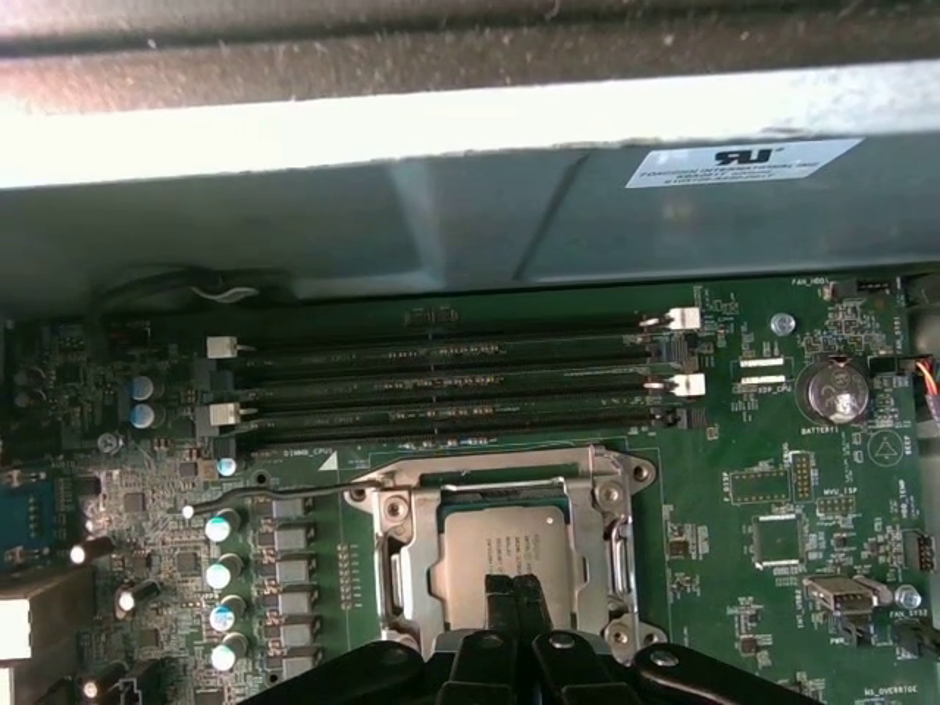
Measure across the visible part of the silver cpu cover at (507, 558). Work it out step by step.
True size ≈ 8.3 cm
Endpoints: (375, 566), (634, 552)
Apparent size = √((634 - 375)² + (566 - 552)²) = 259 px
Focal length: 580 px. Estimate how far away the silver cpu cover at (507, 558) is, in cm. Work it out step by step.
Depth = focal length · true size / apparent size = 580 · 8.3 / 259 = 18.6 cm
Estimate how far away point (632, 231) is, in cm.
12.9
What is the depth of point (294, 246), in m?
0.141
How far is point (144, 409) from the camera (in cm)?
18.5
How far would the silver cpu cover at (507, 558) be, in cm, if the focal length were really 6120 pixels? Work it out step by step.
Depth = focal length · true size / apparent size = 6120 · 8.3 / 259 = 196.1 cm
